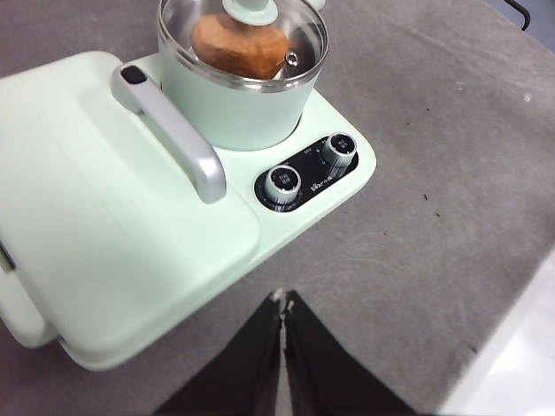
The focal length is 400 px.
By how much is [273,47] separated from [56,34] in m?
0.31

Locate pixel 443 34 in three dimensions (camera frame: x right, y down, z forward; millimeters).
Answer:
(299, -313, 723)

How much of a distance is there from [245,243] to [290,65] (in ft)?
0.59

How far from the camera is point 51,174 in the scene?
322 mm

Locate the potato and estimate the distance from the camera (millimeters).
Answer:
(238,44), 367 millimeters

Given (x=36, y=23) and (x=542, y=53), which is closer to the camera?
(x=36, y=23)

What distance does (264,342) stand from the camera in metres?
0.09

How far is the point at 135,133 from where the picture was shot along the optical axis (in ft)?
1.17

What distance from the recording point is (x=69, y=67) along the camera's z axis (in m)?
0.38

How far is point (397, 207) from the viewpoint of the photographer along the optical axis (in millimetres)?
493

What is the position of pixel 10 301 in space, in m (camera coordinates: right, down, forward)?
(-0.182, 0.064, 0.277)

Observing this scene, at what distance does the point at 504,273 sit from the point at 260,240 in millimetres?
312

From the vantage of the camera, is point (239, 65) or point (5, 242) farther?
point (239, 65)

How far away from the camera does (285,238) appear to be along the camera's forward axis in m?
0.37

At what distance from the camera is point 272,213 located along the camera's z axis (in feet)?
1.22

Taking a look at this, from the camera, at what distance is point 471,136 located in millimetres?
592

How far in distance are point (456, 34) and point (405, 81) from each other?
204 millimetres

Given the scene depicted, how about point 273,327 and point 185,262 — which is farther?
point 185,262
